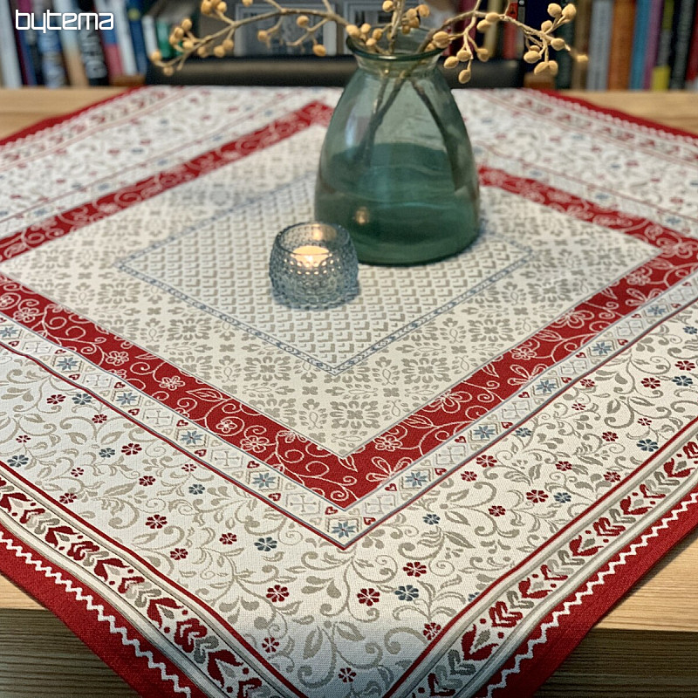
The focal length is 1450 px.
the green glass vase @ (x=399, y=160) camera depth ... 49.2 inches
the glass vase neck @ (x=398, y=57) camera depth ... 47.4 inches
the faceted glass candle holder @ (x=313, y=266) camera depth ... 48.5 inches
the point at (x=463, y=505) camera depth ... 41.2 inches
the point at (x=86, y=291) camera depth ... 50.2 inches
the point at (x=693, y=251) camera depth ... 52.0 inches
